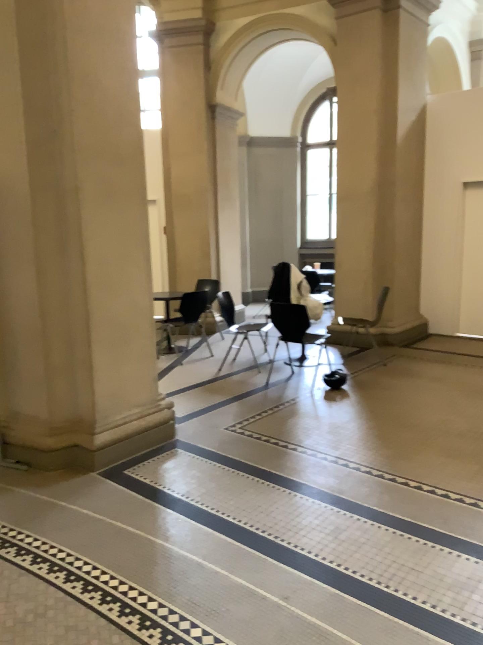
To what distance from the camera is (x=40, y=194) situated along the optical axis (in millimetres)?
3355

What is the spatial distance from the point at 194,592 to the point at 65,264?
212cm

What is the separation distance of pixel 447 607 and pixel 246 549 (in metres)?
0.91

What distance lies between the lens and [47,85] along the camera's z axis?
3.27m

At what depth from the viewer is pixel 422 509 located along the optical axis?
2.90 metres

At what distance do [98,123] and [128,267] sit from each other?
0.92 metres

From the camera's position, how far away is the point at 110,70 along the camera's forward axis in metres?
3.38

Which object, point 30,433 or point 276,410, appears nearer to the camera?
point 30,433

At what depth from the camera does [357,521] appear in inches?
110

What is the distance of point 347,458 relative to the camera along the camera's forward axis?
3.55 m

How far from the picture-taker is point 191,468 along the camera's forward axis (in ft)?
11.4

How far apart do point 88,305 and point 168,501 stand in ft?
4.36

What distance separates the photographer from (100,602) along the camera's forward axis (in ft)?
7.36

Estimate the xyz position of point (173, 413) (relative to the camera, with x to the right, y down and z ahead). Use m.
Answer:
(-0.57, 0.77, 4.50)

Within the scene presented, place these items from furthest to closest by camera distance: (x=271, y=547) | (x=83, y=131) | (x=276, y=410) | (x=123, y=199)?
(x=276, y=410)
(x=123, y=199)
(x=83, y=131)
(x=271, y=547)

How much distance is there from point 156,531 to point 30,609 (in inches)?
27.6

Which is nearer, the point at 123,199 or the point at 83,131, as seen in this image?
the point at 83,131

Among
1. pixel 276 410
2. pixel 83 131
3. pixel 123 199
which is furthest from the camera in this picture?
pixel 276 410

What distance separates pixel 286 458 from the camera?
3580 mm

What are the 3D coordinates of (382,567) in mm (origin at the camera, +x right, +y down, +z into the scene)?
(627, 1102, 2420)

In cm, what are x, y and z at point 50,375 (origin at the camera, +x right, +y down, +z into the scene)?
(-127, 36, 356)

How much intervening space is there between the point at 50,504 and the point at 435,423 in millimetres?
2788

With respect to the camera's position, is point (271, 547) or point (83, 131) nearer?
point (271, 547)
